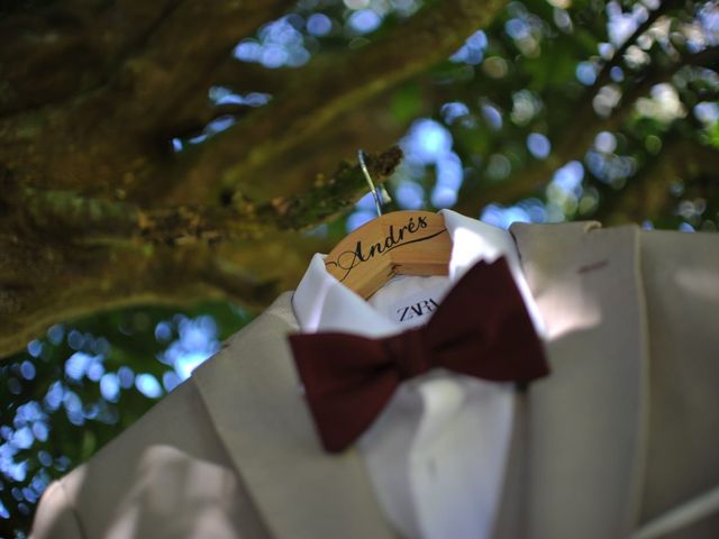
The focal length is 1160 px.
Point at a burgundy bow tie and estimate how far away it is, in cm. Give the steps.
Pixel: (443, 341)
Edges: (308, 395), (526, 312)
Apparent size = sqrt((526 - 308)^2 + (395 - 312)^2) = 233 px
True size ≈ 11.7 cm
Distance from the camera = focal length * true size / apparent size = 1160 * 11.7 / 233 = 58.2 cm
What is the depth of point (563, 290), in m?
0.602
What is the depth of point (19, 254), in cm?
76.7
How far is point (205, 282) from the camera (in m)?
0.933
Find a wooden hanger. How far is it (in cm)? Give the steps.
Pixel: (390, 247)
Edges: (326, 266), (446, 231)
Apparent size = sqrt((446 - 326)^2 + (266 - 231)^2) = 125 px
True size ≈ 7.4 cm
Distance from the camera = focal length * true size / apparent size = 1160 * 7.4 / 125 = 68.7 cm
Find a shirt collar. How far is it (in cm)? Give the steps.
Pixel: (364, 318)
Edges: (294, 313), (515, 248)
Apparent size = sqrt((515 - 294)^2 + (313 - 248)^2) = 230 px
True size ≈ 12.6 cm
Distance from the camera = focal length * true size / apparent size = 1160 * 12.6 / 230 = 63.5 cm
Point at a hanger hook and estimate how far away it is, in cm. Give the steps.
Pixel: (370, 182)
Edges: (358, 149), (381, 216)
Apparent size = sqrt((381 - 358)^2 + (216 - 149)^2) = 71 px
True size ≈ 4.3 cm
Distance from the camera = focal length * true size / apparent size = 1160 * 4.3 / 71 = 70.3 cm
